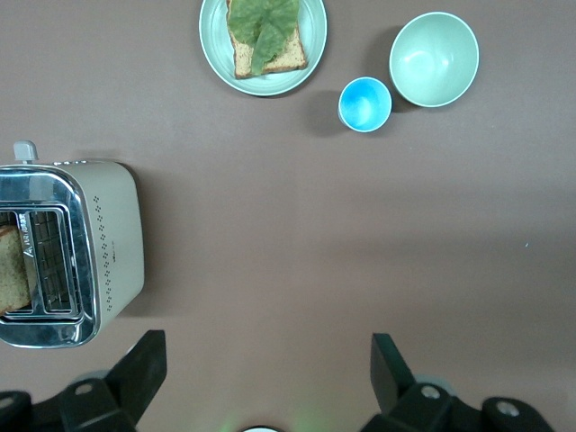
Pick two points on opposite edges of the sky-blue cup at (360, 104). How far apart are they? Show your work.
Physical size ≈ 8.3 cm
Opposite edges: (338, 104), (391, 104)
Size in pixels = 391 - 338 = 53 px
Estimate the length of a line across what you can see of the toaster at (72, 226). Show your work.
Physical size ≈ 26.2 cm
Opposite edges: (72, 161), (72, 346)
Size in pixels = 346 - 161 = 185 px
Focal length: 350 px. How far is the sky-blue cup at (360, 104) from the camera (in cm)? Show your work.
Distance from the camera = focal length · physical size / size in pixels = 350 · 8.3 / 53 = 54.8 cm
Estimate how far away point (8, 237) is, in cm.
44.3
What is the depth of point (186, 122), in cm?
58.9
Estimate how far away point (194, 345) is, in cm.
67.2
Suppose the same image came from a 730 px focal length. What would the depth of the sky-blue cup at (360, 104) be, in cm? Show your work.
Distance from the camera = focal length · physical size / size in pixels = 730 · 8.3 / 53 = 114.3 cm
